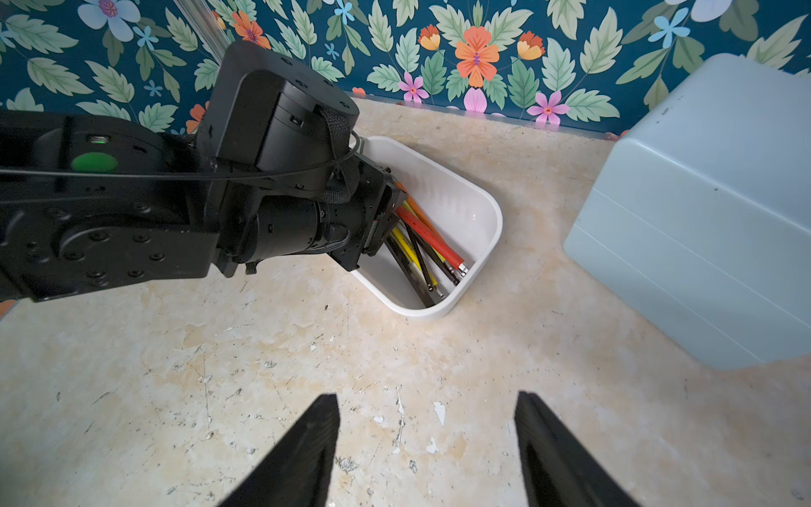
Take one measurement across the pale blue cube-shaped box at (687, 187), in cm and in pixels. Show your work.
Physical size ≈ 22.6 cm
Endpoints: (687, 78), (687, 350)
Apparent size = 350 - 78 = 272 px
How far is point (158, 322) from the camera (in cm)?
39.0
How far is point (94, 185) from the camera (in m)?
0.112
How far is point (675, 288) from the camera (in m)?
0.244
